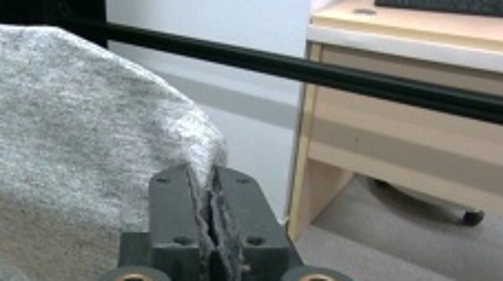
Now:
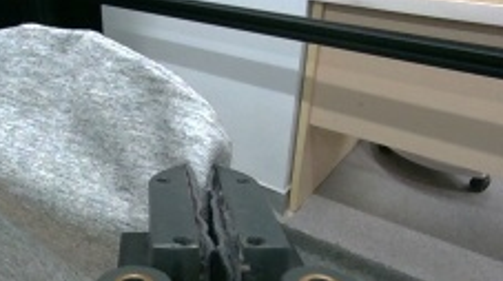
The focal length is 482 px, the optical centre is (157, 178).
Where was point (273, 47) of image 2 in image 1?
[273, 85]
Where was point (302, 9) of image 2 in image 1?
[301, 50]
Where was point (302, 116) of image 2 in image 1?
[300, 149]
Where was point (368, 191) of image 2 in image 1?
[365, 223]
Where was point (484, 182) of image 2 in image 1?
[477, 216]
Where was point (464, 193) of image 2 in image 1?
[458, 227]
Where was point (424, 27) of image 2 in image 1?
[417, 69]
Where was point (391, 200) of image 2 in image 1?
[387, 232]
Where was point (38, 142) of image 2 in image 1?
moved
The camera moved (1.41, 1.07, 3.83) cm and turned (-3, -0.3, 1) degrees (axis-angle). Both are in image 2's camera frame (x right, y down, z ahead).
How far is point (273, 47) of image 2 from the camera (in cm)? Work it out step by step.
Match in image 1: (273, 85)
Lens distortion: small
With the camera's turn undone = (273, 85) rotated by (3, 0.3, -1) degrees = (275, 56)
Shift in y = 56 − 47 = 9 px, too small to triangulate
Depth ≈ 132.0 cm
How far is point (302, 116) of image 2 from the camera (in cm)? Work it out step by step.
Match in image 1: (300, 149)
Lens distortion: small
With the camera's turn undone = (300, 149) rotated by (3, 0.3, -1) degrees = (303, 121)
Shift in y = 121 − 116 = 5 px, too small to triangulate
Depth ≈ 138.2 cm
